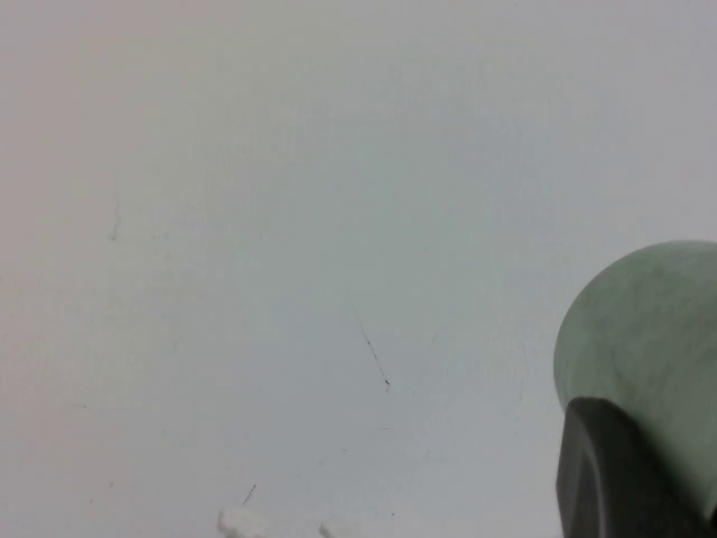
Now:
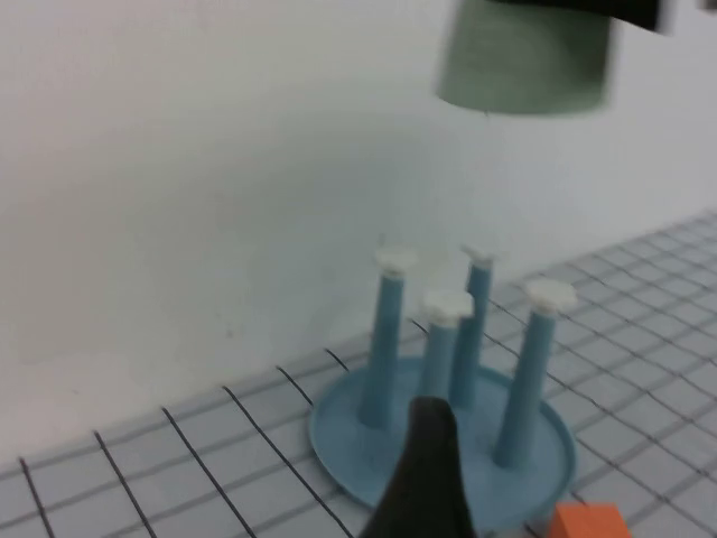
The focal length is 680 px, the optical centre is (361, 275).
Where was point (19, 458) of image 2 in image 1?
out of view
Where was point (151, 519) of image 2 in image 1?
out of view
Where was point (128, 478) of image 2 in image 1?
out of view
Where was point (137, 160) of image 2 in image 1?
[4, 342]
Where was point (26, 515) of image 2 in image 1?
out of view
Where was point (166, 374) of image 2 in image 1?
out of view
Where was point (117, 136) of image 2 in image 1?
out of view
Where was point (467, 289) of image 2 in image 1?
out of view
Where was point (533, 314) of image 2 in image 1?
out of view
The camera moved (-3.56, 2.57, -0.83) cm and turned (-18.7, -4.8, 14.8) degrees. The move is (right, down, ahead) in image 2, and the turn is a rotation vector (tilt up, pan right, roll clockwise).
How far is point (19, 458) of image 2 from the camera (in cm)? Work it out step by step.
In image 1: out of view, so can't triangulate
Depth ≈ 47.6 cm
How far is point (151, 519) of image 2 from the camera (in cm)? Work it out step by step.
In image 1: out of view, so can't triangulate
Depth ≈ 43.4 cm
